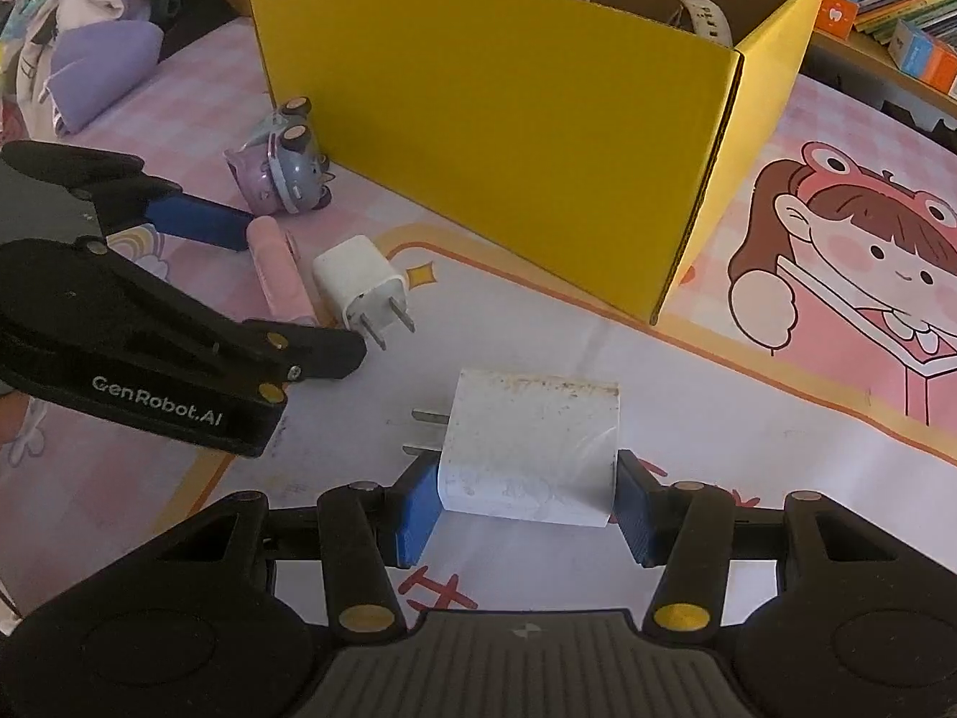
When the white rectangular charger block at (531, 445) is moved to the white charger plug at (363, 289), does it go right or left in the photo?
left
Quick check: is the white rectangular charger block at (531, 445) more than 30 millimeters wide? (Y/N)
Y
The cardboard box at (590, 136) doesn't move. Which way, right or left, does the white charger plug at (363, 289) need to travel in the image to reach it?
right
The white charger plug at (363, 289) is the goal: which vertical direction on screen gets the white rectangular charger block at (531, 445) there?
up
In this photo, would you say the cardboard box at (590, 136) is down or up from the white rectangular charger block at (531, 445)?
up
